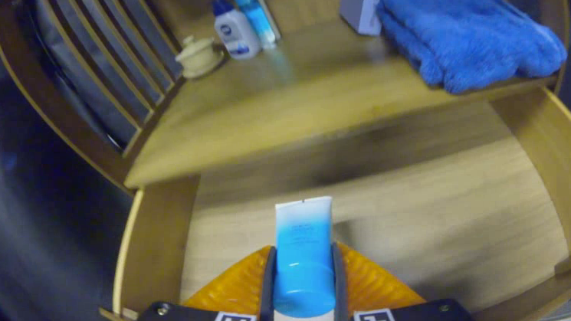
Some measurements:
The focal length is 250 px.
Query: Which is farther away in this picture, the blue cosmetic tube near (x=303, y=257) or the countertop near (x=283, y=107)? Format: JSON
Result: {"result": "countertop"}
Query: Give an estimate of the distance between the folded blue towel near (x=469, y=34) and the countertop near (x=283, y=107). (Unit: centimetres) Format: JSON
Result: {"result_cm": 19.9}
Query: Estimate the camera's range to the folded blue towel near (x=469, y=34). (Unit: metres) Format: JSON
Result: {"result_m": 0.140}
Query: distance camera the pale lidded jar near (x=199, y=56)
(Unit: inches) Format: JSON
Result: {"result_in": 15.2}
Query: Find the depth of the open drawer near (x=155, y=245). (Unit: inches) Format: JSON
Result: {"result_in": 10.8}
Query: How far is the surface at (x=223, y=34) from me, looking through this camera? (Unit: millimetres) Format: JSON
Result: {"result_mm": 362}
